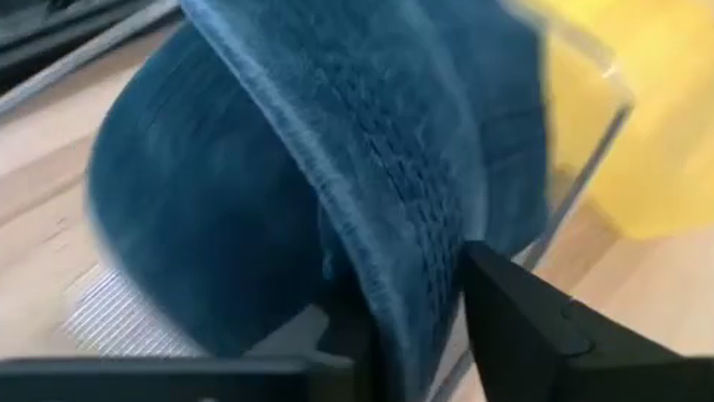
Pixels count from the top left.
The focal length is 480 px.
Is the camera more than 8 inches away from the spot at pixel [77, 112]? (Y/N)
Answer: Y
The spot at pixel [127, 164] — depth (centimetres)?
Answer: 12 centimetres
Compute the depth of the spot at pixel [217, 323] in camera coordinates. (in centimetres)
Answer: 13 centimetres
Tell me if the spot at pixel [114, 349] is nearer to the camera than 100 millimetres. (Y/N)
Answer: N
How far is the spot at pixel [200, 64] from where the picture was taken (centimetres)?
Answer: 12 centimetres
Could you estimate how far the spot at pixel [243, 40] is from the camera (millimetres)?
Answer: 78 millimetres
